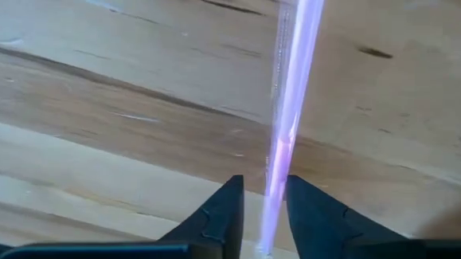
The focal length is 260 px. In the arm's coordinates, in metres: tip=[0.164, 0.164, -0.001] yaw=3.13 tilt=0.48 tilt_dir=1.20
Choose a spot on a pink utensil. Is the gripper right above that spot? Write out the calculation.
Pink utensil: pixel (283, 132)
Going straight down, the gripper lands at: (271, 165)
Error right in the picture ≈ 0.003 m
Error up in the picture ≈ 0.020 m
Picture right, in the arm's axes = (cos(yaw), sin(yaw)) = (cos(3.13), sin(3.13)) = (-1.000, 0.012)
Picture up, in the arm's axes = (-sin(yaw), cos(yaw)) = (-0.012, -1.000)
Move = error right · picture right + error up · picture up = 0.003 · (-1.000, 0.012) + 0.020 · (-0.012, -1.000) = (-0.003, -0.020) m
New position = tip + move = (0.164, 0.164) + (-0.003, -0.020) = (0.161, 0.144) m
Length of the move = √((-0.003)² + (-0.020)²) = 0.02022 m
Lined up (within 0.02 m)? 0.02022 ≥ 0.02, so no
